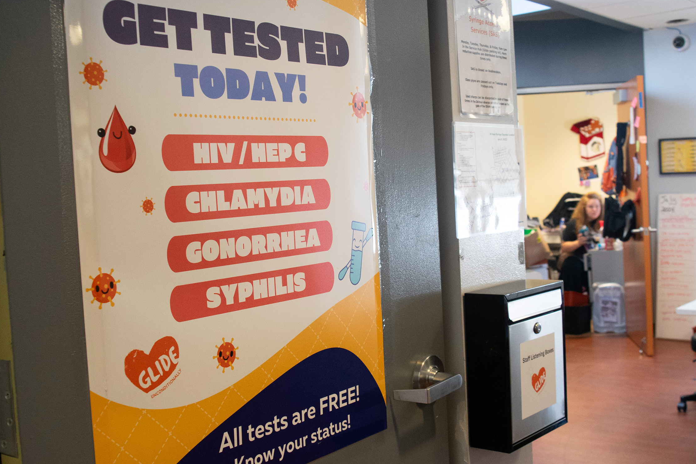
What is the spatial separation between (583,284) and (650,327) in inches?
43.6

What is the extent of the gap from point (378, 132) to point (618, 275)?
6.10m

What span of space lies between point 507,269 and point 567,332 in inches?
214

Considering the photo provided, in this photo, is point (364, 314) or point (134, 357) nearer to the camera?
point (134, 357)

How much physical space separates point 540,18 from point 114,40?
6.52 metres

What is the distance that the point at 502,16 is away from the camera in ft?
5.25

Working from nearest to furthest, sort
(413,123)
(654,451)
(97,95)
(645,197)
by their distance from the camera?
(97,95), (413,123), (654,451), (645,197)

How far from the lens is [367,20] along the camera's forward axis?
1236 mm

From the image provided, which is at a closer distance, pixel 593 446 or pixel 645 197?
pixel 593 446

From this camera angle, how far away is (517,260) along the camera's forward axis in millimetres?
1651

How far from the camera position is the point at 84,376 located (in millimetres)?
842

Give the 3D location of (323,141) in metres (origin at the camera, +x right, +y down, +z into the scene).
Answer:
(-0.04, -0.16, 1.14)

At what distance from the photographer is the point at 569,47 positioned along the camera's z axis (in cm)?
661

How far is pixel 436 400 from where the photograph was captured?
4.29ft

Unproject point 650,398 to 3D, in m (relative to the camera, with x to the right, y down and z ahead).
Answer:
(2.13, 1.17, 4.53)

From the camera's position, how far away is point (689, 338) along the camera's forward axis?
6105 millimetres

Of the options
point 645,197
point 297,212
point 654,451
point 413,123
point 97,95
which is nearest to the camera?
point 97,95

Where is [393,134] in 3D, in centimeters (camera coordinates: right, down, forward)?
(9, -19, 129)

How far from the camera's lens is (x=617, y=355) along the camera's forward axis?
5.70 m

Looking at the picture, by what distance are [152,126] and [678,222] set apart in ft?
20.9

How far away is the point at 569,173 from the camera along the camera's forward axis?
9.42m

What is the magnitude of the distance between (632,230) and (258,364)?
18.4ft

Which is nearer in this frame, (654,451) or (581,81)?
(654,451)
